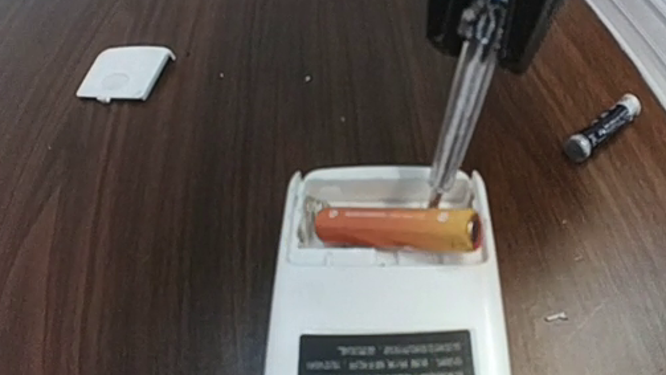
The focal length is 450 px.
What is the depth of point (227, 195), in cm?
15.3
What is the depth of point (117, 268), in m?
0.136
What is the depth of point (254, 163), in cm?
16.1
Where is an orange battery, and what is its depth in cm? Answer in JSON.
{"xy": [423, 229], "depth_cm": 10.6}
